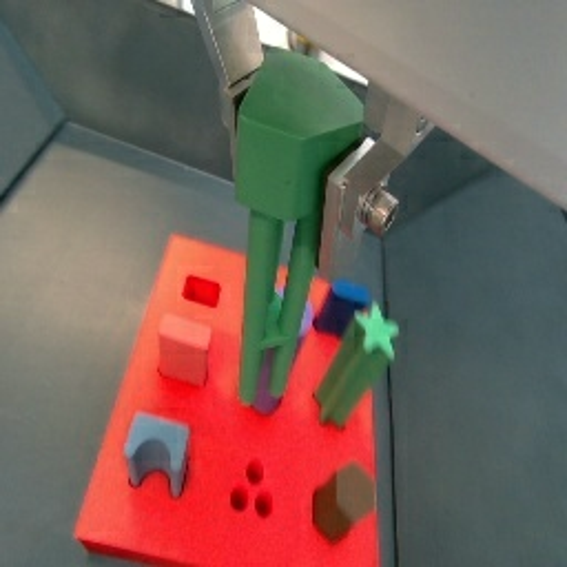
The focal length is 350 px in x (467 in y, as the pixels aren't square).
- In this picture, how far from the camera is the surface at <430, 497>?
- 32.6 cm.
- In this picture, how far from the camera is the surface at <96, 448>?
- 31.2 cm.
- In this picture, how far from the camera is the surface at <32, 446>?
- 30.1 cm.
